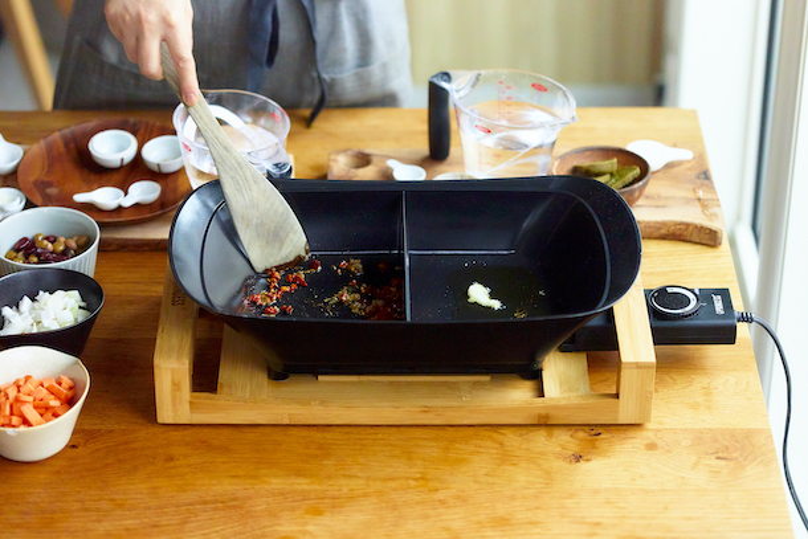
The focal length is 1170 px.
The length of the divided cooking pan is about 0.433m.
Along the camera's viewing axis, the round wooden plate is 1.324m out.
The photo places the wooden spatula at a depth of 1.095m.
